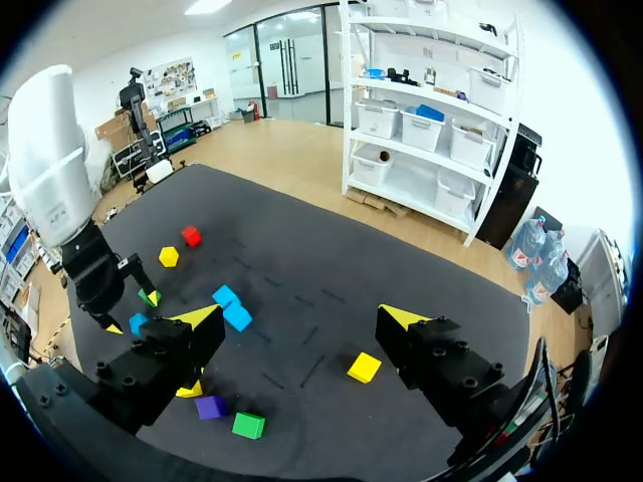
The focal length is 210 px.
Q: Let me know the depth of the point at [335, 262]. Use m.
A: 0.373 m
Q: the point at [220, 278] further than 0.8 m from cam
A: no
Q: Camera-to-point at [433, 249] range in m?
A: 1.206 m
Q: Estimate depth: the point at [253, 98]. Use m.
A: 3.252 m
Q: From where this photo was taken, how far away is the point at [172, 163] in m?
A: 2.425 m
